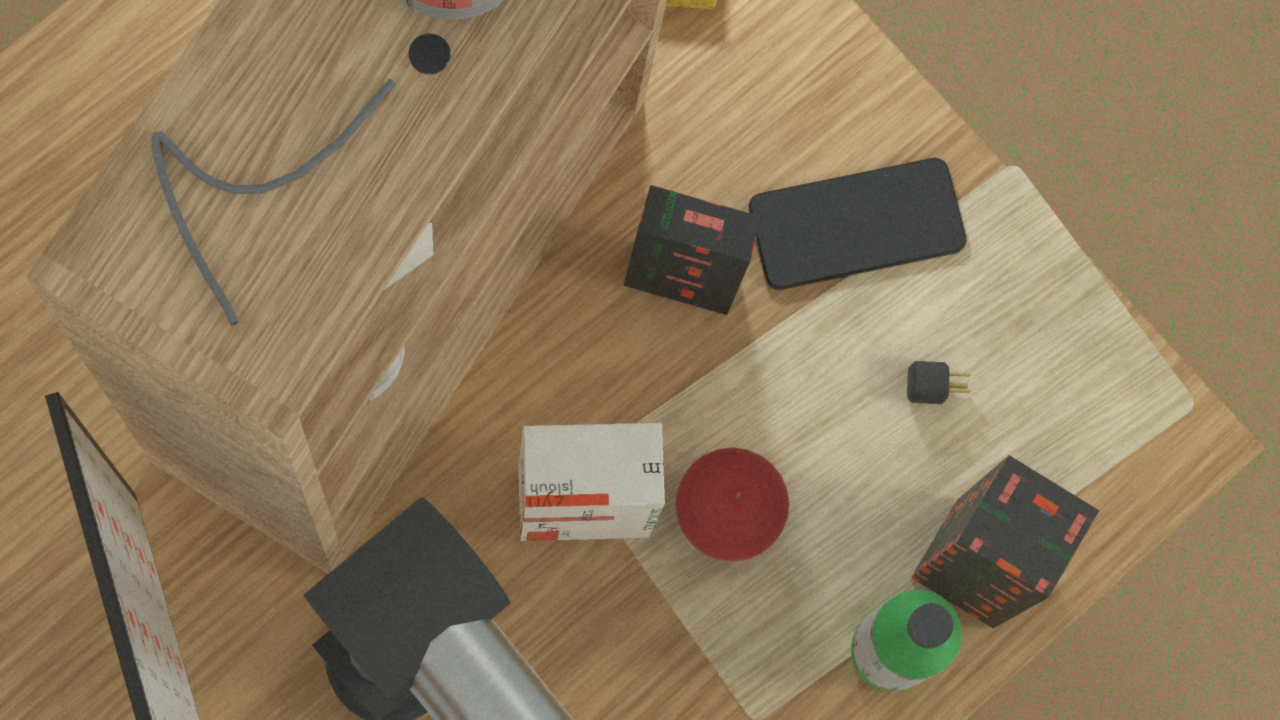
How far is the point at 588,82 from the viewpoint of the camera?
1874 millimetres

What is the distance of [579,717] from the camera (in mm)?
1988

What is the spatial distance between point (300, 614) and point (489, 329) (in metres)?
0.256

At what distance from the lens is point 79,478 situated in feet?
5.030

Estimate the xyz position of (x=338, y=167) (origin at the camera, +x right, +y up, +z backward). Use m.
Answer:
(-0.164, 0.104, -1.453)

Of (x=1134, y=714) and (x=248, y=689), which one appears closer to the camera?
(x=248, y=689)

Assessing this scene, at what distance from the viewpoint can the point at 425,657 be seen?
1.338 metres

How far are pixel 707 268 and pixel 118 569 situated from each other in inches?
21.24

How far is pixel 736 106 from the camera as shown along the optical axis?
209.4 centimetres

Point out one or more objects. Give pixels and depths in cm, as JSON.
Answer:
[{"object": "phone", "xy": [858, 223], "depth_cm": 207.1}]

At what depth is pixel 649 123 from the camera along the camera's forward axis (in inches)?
82.14

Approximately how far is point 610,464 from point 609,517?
0.065m

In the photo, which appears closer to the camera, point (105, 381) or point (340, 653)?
point (105, 381)

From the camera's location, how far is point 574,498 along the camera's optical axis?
1.851m

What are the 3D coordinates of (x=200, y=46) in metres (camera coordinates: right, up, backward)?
(-0.240, 0.171, -1.462)

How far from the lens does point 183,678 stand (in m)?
1.835

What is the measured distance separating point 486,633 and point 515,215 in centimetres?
55.6

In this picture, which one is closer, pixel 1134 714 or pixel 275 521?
pixel 275 521
